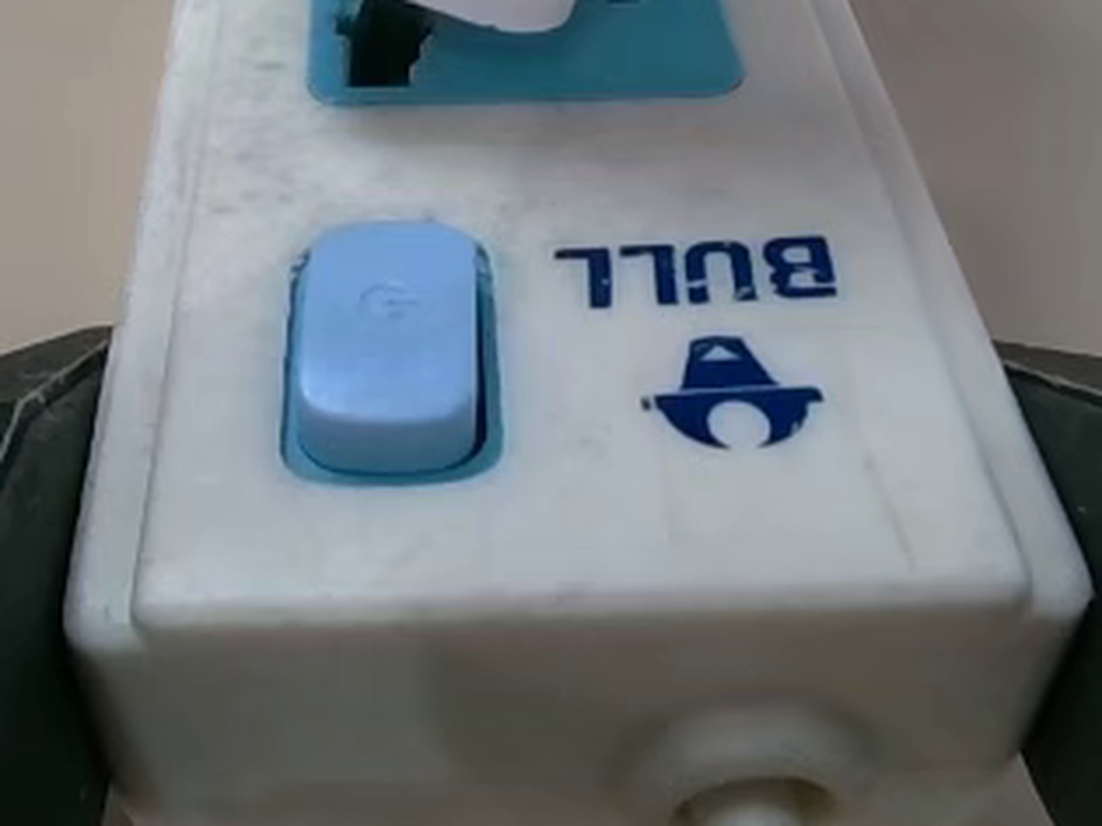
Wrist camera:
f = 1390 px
Q1. Of left or right, which half of the picture contains the power strip?
A1. right

Q2. Dragging a cursor across the photo from the right edge to the left edge, which would it pass first, the power strip or the blue switch?
A2. the power strip

